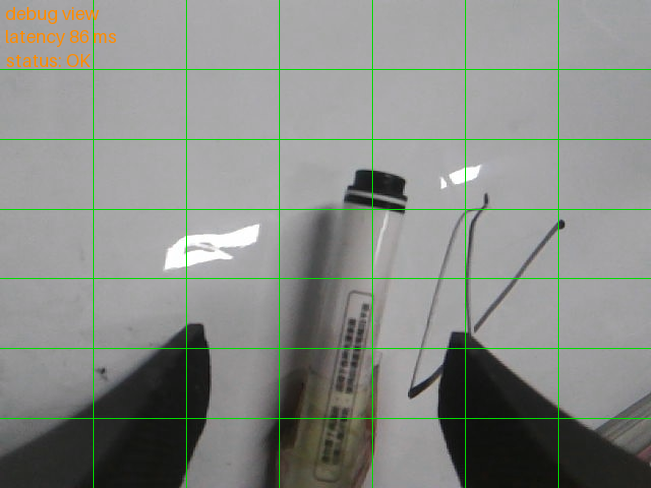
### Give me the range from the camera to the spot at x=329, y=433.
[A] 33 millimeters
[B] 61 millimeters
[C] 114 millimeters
C

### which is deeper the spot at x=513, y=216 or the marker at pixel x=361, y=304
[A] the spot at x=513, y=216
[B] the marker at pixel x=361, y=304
A

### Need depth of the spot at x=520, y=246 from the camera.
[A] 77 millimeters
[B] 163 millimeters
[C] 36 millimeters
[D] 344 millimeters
B

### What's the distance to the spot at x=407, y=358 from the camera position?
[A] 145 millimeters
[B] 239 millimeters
A

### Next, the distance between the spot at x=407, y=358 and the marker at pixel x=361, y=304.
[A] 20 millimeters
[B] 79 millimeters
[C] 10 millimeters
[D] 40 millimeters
D

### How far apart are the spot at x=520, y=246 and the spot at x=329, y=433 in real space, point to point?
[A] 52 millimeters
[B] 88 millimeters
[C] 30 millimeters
B

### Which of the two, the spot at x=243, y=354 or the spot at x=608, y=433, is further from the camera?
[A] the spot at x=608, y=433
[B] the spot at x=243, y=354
A

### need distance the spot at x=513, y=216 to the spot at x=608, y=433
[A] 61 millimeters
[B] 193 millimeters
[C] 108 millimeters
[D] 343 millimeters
C

